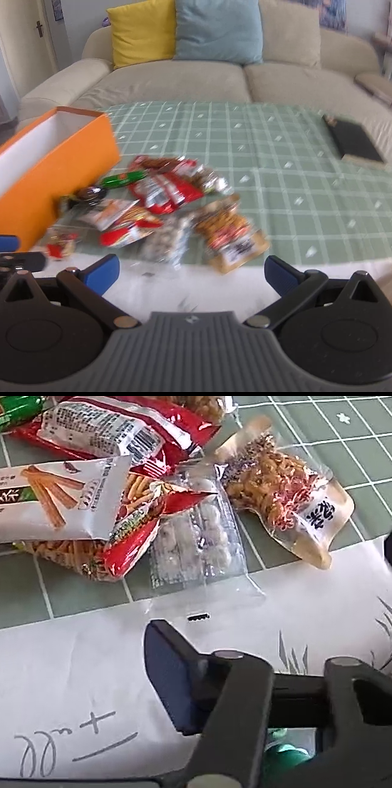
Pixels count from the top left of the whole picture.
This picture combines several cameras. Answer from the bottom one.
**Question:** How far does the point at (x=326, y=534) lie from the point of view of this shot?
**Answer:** From where the picture was taken, the point at (x=326, y=534) is about 14.9 inches away.

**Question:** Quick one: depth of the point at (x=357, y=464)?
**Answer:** From the viewpoint of this photo, the point at (x=357, y=464) is 17.2 inches away.

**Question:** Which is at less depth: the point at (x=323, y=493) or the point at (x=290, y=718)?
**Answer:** Comparing the point at (x=323, y=493) with the point at (x=290, y=718), the nearer to the camera is the point at (x=290, y=718).

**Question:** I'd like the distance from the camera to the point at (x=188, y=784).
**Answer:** The point at (x=188, y=784) lies at roughly 2.7 inches from the camera.

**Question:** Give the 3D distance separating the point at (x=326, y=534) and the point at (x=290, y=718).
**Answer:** Between the point at (x=326, y=534) and the point at (x=290, y=718), the distance is 11.6 inches.

